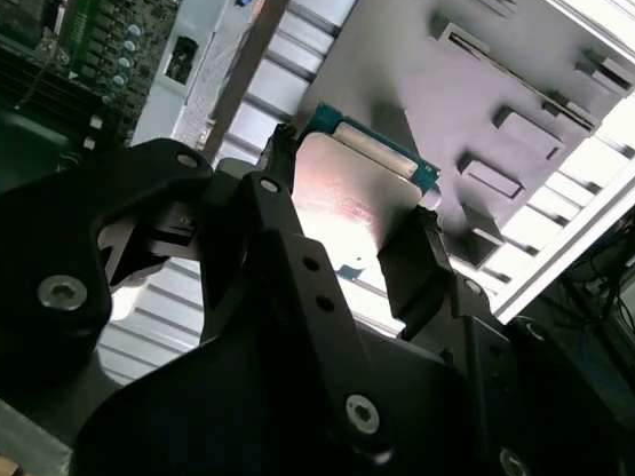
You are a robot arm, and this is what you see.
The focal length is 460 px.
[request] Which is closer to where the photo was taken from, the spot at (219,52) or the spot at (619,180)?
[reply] The spot at (219,52).
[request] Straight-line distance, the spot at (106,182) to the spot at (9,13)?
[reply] Roughly 33.4 cm.
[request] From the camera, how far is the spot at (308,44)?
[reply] Roughly 34.5 cm.
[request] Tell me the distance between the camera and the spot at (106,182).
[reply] Roughly 8.5 cm.
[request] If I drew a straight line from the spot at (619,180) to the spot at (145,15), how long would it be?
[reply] Roughly 41.5 cm.
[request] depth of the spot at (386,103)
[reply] Roughly 36.3 cm.
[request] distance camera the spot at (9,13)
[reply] Roughly 31.8 cm.
